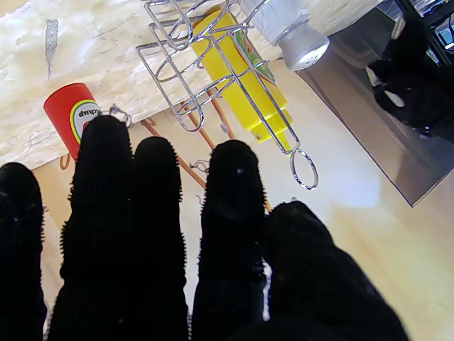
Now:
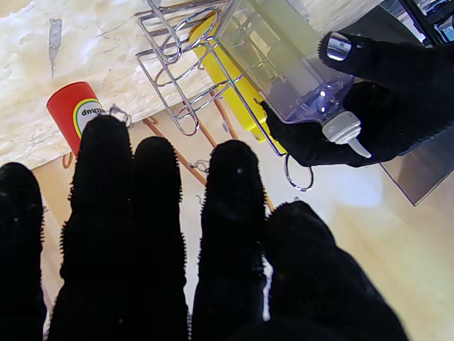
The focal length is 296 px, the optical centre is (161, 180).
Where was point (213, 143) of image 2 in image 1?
[211, 144]
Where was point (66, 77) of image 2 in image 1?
[63, 78]
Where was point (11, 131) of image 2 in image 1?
[8, 132]
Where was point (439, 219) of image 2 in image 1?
[437, 220]
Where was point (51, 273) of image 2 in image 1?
[48, 274]
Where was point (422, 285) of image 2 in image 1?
[420, 286]
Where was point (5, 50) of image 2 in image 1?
[1, 51]
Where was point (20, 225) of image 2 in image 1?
on the gripper
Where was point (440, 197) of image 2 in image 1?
[437, 198]
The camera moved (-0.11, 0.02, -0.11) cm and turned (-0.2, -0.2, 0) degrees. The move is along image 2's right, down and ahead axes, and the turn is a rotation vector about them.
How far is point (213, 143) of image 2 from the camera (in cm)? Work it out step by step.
In image 1: (211, 144)
Lens distortion: small
Without the rotation = (211, 144) rotated by (0.2, 0.2, 0) degrees = (212, 143)
Parallax in x = 212 - 213 = -1 px, too small to triangulate
Estimated depth: about 55.7 cm
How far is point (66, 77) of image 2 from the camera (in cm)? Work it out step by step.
In image 1: (63, 78)
Lens distortion: small
Without the rotation = (63, 78) rotated by (0.2, 0.2, 0) degrees = (64, 77)
Parallax in x = 64 - 66 = -2 px, too small to triangulate
Estimated depth: about 25.2 cm
